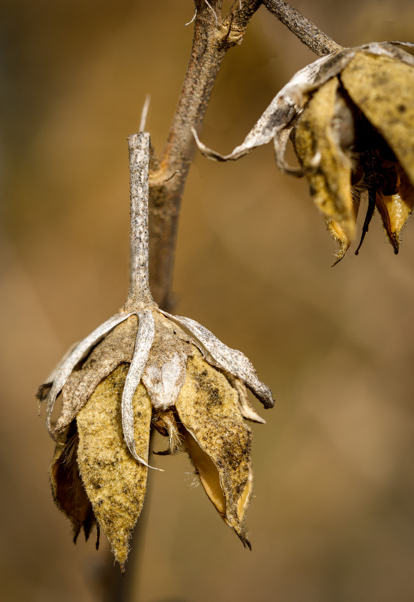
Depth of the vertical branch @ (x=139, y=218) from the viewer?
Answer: About 7.2 cm
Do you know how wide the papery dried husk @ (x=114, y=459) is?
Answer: About 0.8 cm
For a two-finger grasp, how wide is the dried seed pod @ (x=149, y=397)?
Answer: About 2.8 cm
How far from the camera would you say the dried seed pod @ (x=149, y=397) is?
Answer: About 6.5 cm
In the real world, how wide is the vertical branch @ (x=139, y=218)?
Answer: About 0.2 cm
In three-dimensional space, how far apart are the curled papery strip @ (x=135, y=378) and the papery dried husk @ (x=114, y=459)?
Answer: About 0.9 cm
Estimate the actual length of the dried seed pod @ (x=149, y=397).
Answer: About 5.1 cm
